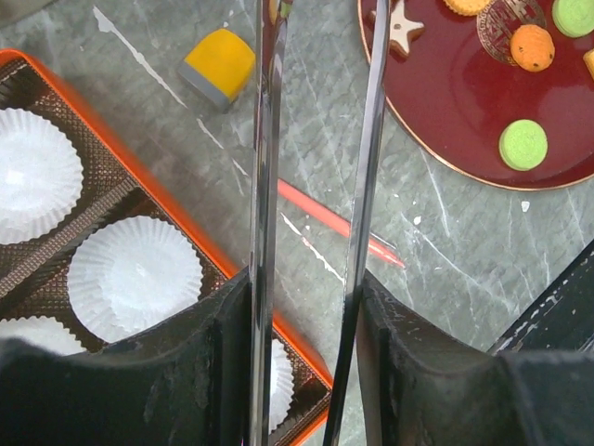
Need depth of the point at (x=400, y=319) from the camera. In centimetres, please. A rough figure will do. 9
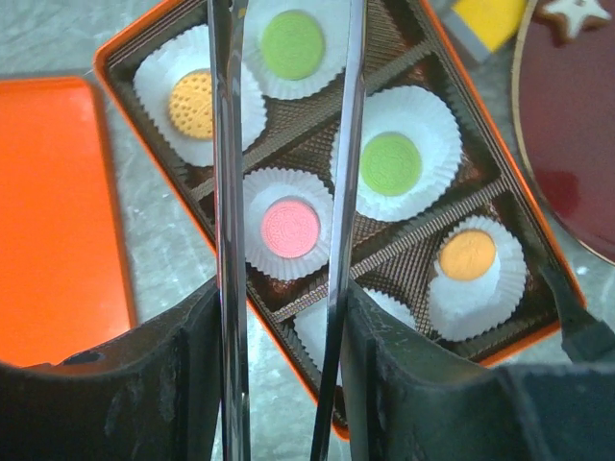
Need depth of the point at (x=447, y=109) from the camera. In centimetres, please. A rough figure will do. 30
